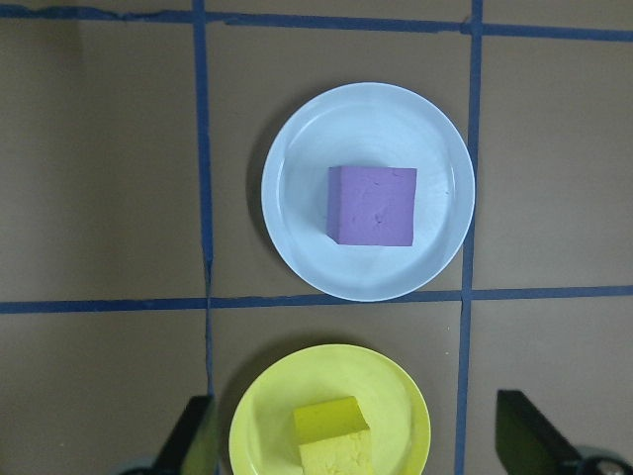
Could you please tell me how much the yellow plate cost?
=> Can't tell from the photo.
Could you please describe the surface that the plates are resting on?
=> A brown surface with blue tape lines.
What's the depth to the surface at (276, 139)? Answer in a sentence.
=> From where the picture was taken, the surface at (276, 139) is about 39.6 cm away.
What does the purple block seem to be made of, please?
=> It looks like it is made of foam or a similar soft material.
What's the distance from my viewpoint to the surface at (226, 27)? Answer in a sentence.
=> The surface at (226, 27) sits 38.9 cm from the camera.
